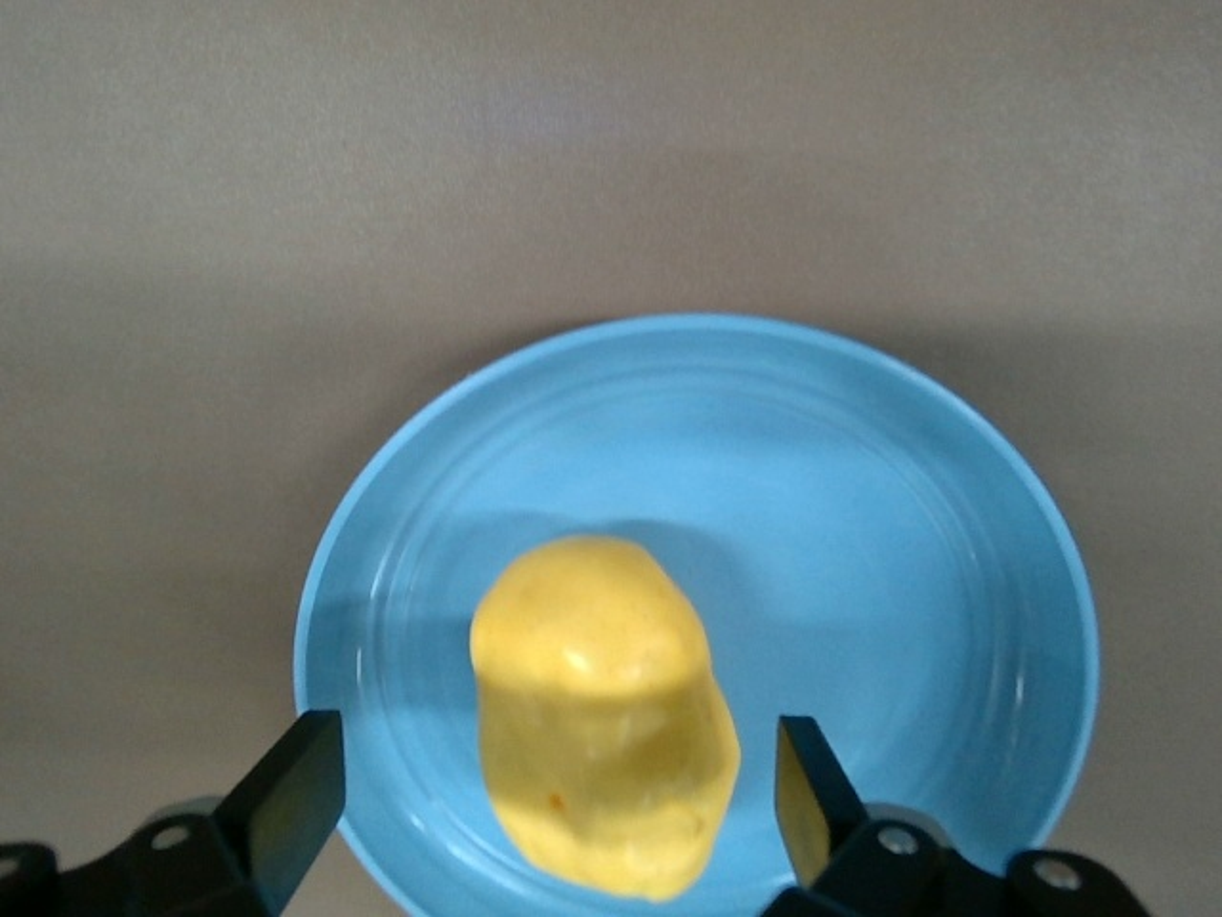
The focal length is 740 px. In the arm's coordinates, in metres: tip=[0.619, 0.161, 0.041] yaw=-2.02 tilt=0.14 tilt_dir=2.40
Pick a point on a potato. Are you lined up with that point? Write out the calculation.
Potato: pixel (600, 736)
Where the gripper would land: (567, 730)
Gap right in the image ≈ 0.008 m
Gap up in the image ≈ 0.005 m
Image right, in the arm's axes = (cos(yaw), sin(yaw)) = (cos(-2.02), sin(-2.02)) = (-0.434, -0.901)
Image up, in the arm's axes = (-sin(yaw), cos(yaw)) = (0.901, -0.434)
Move = gap right × image right + gap up × image up = 0.008 × (-0.434, -0.901) + 0.005 × (0.901, -0.434) = (0.001, -0.009) m
Target = tip + move = (0.619, 0.161) + (0.001, -0.009) = (0.620, 0.152) m
Length of the move = √(0.001² + (-0.009)²) = 0.009 m
Lined up (within 0.02 m)? 0.009 < 0.02, so yes
